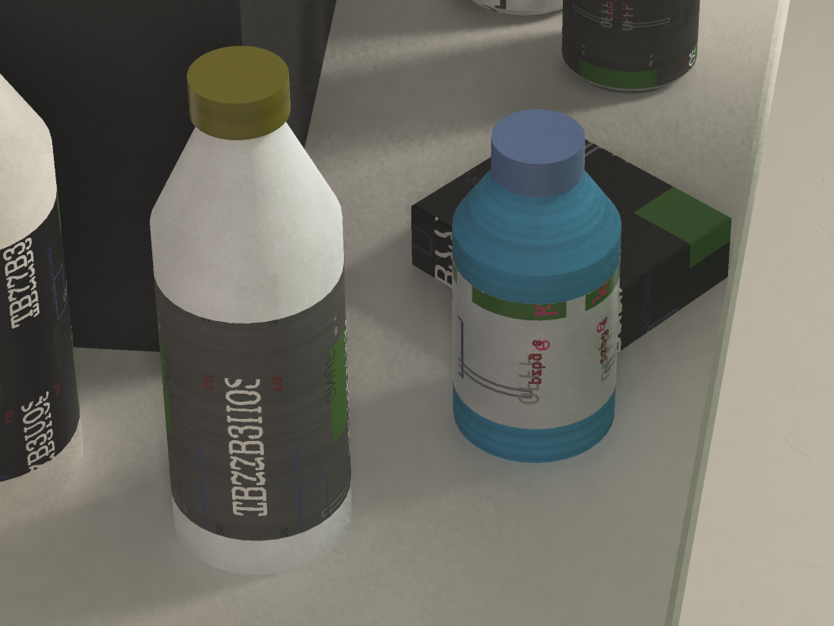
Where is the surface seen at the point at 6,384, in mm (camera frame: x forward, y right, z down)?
(994, -131, 23)

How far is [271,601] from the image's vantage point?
3.260ft

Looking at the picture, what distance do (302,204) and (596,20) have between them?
0.953 ft

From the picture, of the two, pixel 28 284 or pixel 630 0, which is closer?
pixel 28 284

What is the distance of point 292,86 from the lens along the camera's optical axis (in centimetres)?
114.1

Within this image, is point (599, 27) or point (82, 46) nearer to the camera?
point (82, 46)

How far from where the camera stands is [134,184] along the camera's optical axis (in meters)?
1.047

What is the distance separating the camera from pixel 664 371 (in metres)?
1.080

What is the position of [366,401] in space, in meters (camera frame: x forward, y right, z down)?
(1.070, -0.017, 0.030)

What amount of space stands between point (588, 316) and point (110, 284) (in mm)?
173

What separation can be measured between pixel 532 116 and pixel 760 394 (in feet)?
4.315

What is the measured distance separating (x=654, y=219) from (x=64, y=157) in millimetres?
211

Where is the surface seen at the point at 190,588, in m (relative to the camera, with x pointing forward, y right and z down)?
(0.998, -0.072, 0.088)

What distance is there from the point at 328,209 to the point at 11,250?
0.335 feet

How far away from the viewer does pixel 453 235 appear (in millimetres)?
1014

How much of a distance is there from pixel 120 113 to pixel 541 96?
23.4 cm

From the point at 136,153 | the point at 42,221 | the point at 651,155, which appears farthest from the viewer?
the point at 651,155

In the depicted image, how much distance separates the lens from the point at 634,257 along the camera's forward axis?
1.085 metres

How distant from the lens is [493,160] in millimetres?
995

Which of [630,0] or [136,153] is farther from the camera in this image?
[630,0]

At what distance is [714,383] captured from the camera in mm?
1078

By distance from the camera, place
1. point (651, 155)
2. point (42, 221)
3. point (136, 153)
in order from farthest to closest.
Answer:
1. point (651, 155)
2. point (136, 153)
3. point (42, 221)

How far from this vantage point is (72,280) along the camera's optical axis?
107.5 cm
